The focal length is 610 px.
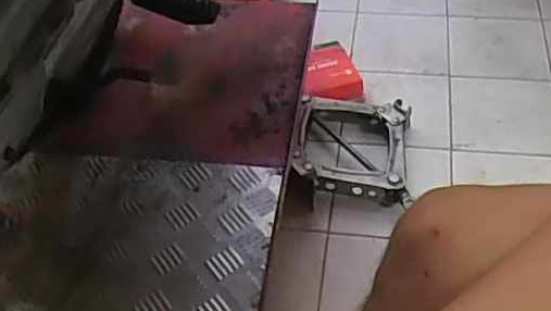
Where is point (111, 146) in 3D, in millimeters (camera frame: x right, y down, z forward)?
(-226, -13, 860)

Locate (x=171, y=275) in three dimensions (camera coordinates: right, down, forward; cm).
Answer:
(-12.4, 14.3, 73.3)

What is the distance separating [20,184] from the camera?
0.829m

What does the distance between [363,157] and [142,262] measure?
1.535 ft

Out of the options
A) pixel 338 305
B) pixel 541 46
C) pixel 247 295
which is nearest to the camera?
pixel 247 295

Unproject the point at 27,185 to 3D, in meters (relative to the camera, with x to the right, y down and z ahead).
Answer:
(-0.326, 0.040, 0.824)

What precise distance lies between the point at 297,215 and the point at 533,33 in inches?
25.88

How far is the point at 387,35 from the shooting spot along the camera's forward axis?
1.284m

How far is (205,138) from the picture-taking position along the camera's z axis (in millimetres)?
894

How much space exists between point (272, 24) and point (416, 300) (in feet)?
2.236

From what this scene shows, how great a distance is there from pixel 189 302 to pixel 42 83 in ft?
0.945

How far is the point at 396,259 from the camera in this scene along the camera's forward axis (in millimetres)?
395

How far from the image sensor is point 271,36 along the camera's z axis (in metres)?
0.971

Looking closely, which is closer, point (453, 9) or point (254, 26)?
point (254, 26)

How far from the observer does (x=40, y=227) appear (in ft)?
2.460

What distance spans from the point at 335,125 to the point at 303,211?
0.186 metres

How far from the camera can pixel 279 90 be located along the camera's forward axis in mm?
944

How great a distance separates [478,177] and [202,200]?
51.2 cm

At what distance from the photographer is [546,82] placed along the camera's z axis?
114.8 cm

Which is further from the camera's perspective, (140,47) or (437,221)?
(140,47)

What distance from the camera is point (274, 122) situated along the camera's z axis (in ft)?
2.927

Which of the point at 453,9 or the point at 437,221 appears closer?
the point at 437,221

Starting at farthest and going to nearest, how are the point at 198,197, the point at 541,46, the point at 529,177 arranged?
the point at 541,46
the point at 529,177
the point at 198,197
